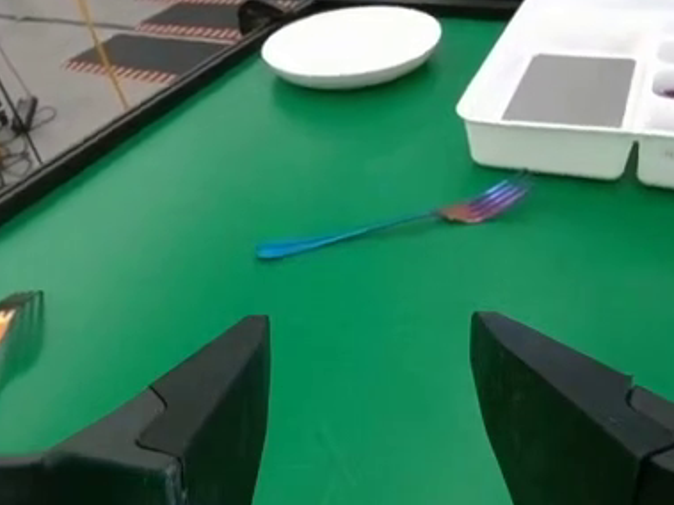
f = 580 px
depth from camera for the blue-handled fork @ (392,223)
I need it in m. 0.423
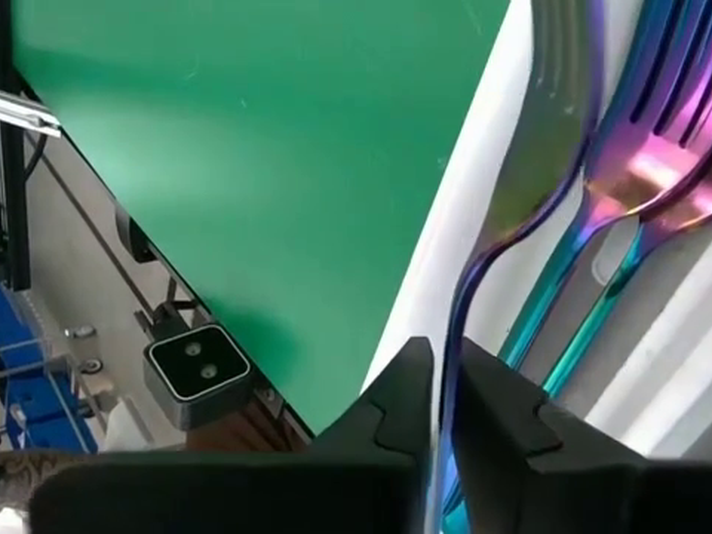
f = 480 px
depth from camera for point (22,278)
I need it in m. 0.627
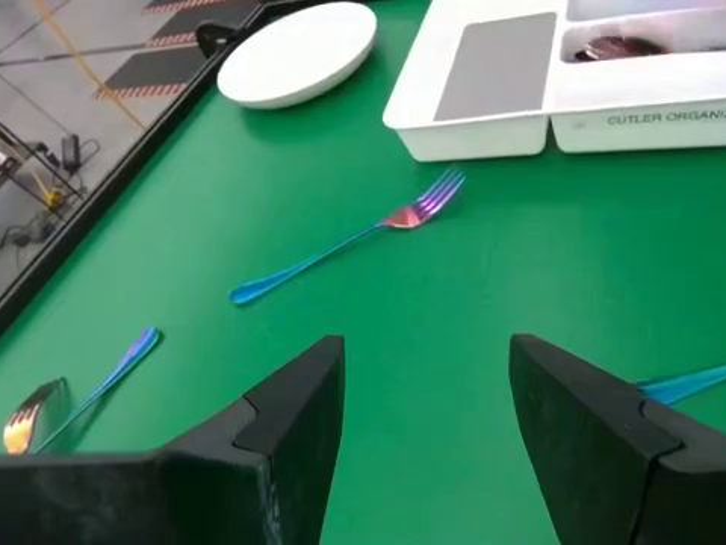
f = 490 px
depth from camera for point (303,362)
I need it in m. 0.089
